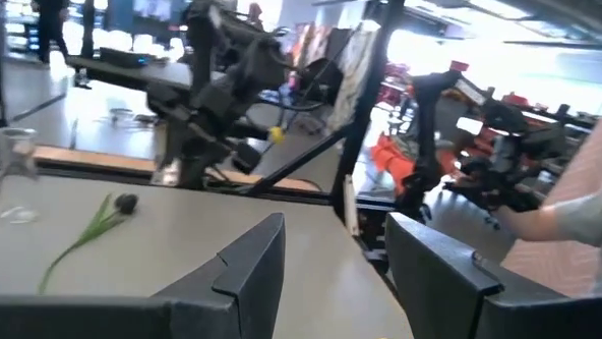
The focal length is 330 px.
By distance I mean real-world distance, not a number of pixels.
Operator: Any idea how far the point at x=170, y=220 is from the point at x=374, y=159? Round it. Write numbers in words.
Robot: two hundred fifty-nine centimetres
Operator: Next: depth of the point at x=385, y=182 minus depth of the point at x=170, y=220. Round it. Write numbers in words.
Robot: two hundred forty-eight centimetres
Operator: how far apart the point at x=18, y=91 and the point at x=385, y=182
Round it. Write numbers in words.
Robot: three hundred sixty-six centimetres
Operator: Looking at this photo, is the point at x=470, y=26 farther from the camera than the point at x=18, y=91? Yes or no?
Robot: yes
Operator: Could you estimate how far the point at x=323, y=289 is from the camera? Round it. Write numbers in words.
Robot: fifty-six centimetres
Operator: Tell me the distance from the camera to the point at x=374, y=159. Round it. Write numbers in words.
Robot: three hundred three centimetres
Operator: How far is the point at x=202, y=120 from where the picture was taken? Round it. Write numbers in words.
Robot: forty-seven centimetres
